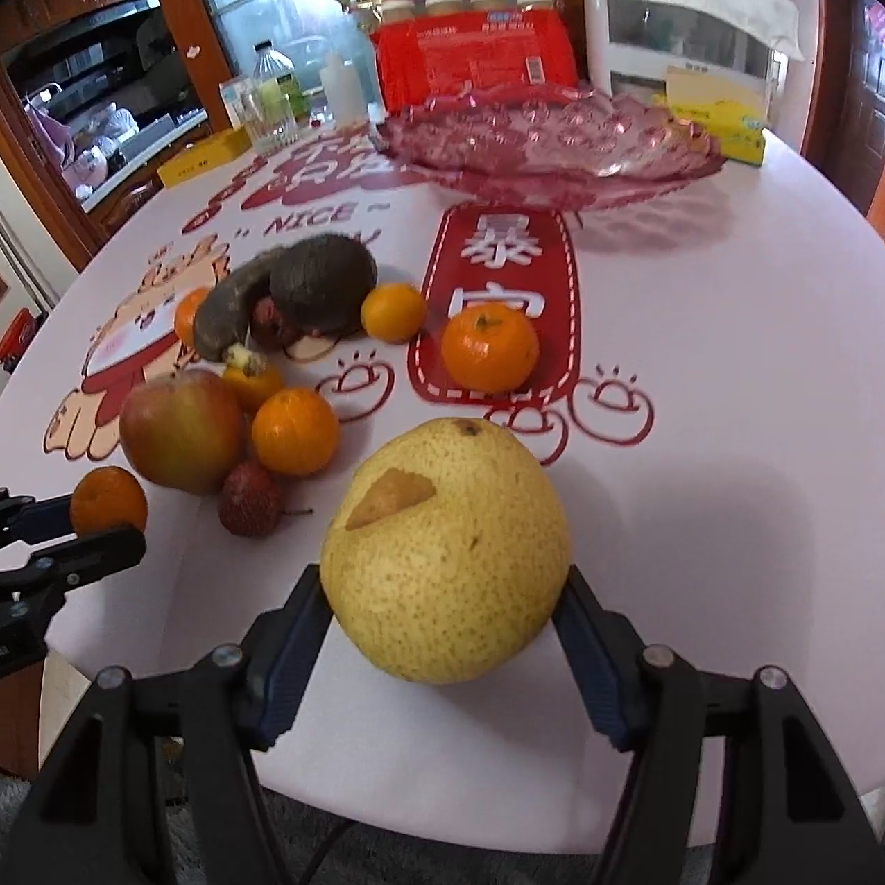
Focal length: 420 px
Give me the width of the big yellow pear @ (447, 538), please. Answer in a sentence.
Width-wise, the big yellow pear @ (447, 538) comes in at 6.4 cm.
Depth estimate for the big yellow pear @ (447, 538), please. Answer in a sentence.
The big yellow pear @ (447, 538) sits 9.1 cm from the camera.
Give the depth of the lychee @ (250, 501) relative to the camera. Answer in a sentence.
The distance between the lens and the lychee @ (250, 501) is 16.7 cm.
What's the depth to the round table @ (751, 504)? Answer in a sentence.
Along the camera's viewing axis, the round table @ (751, 504) is 15.5 cm out.
